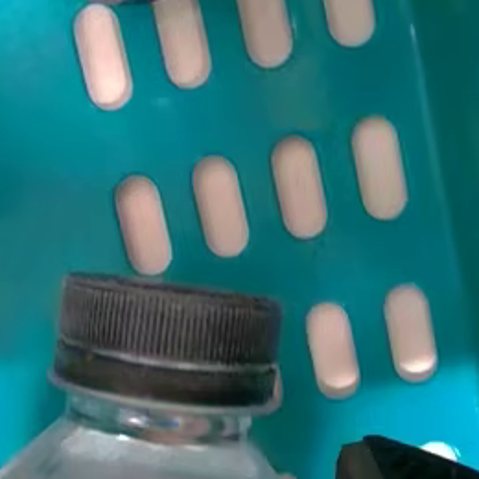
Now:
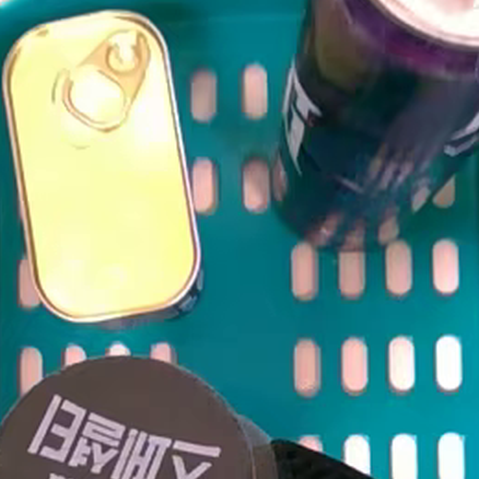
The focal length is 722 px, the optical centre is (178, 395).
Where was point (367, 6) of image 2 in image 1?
out of view
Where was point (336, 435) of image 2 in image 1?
hidden
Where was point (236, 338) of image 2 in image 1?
[18, 201]
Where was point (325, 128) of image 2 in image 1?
out of view
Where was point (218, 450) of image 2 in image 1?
out of view
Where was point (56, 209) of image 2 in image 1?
out of view
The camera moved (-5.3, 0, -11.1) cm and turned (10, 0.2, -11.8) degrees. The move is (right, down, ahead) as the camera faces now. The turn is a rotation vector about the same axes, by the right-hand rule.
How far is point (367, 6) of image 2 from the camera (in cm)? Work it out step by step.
Same point in image 1: out of view, so can't triangulate
Depth: about 13.2 cm
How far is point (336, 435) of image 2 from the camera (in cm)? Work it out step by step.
Same point in image 1: hidden, so can't triangulate
Depth: about 27.7 cm
